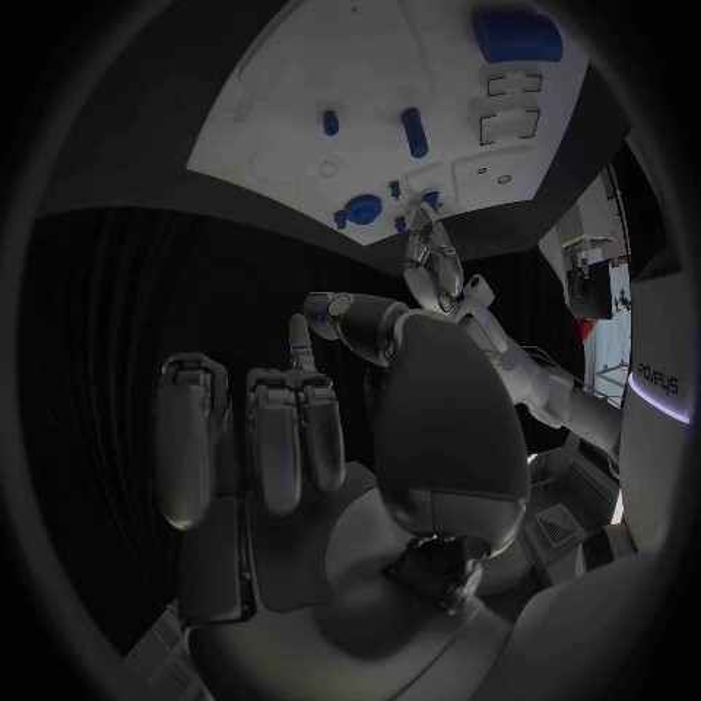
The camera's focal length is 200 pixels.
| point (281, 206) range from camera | 25 centimetres |
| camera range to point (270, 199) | 23 centimetres |
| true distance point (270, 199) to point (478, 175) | 30 centimetres |
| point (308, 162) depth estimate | 18 centimetres |
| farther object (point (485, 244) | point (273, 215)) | point (485, 244) |
